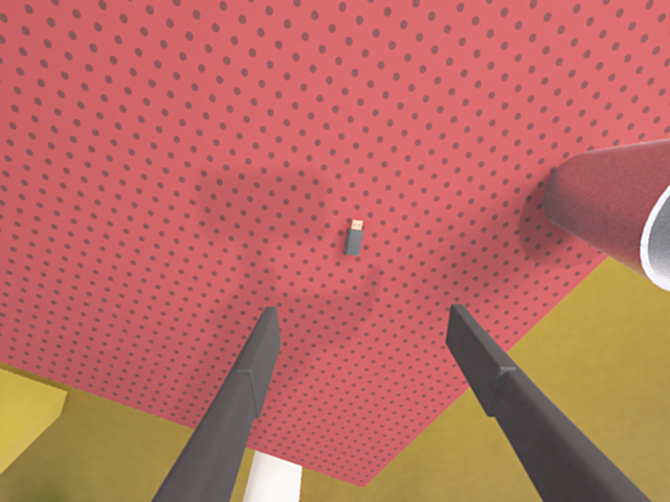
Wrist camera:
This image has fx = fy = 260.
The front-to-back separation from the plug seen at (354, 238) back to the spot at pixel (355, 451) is 10.5 centimeters.
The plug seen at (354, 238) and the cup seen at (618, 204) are 14.7 centimeters apart.
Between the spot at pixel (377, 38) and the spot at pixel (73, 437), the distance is 241.9 centimeters.
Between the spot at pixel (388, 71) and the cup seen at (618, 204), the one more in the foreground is the cup seen at (618, 204).
